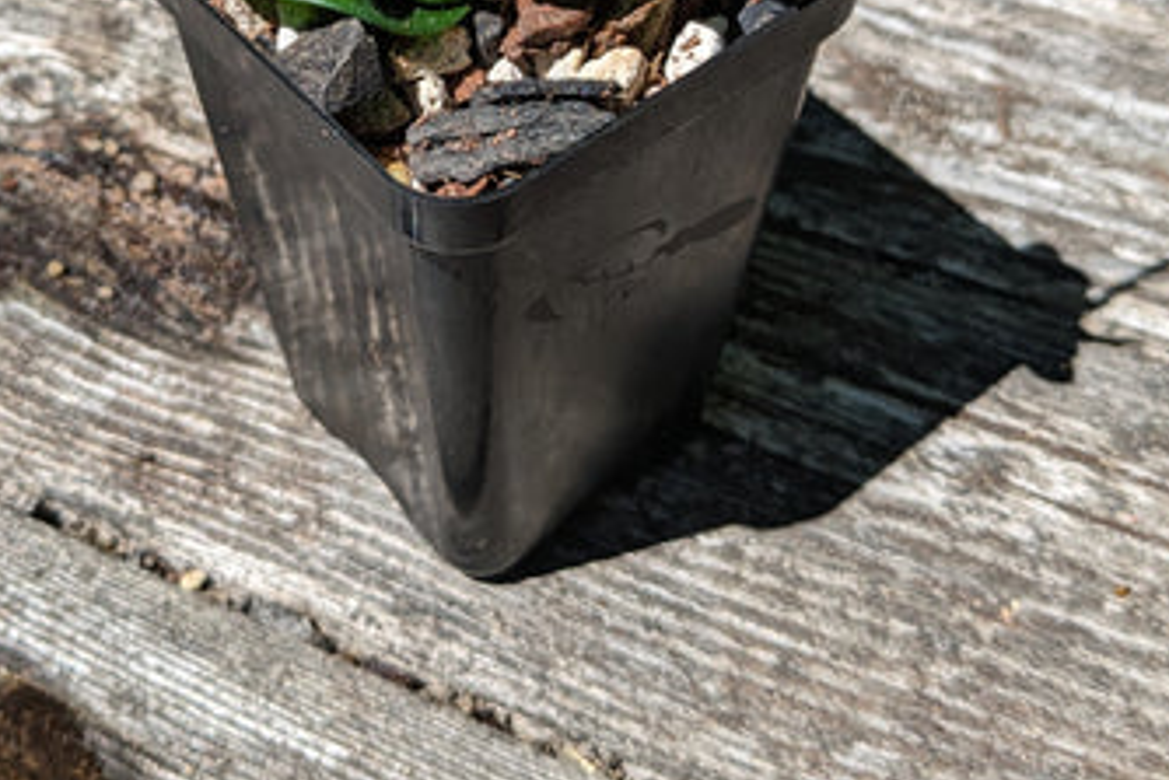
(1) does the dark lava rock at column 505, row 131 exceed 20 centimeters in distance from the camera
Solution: Yes
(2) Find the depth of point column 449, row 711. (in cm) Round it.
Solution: 40 centimeters or so.
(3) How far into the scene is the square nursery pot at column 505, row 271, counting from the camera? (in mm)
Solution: Depth: 373 millimeters.
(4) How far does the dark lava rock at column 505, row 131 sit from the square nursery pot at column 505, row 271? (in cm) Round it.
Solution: They're about 2 centimeters apart.
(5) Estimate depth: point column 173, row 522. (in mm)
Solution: Its depth is about 425 millimeters.
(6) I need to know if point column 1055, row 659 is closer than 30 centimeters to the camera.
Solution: No
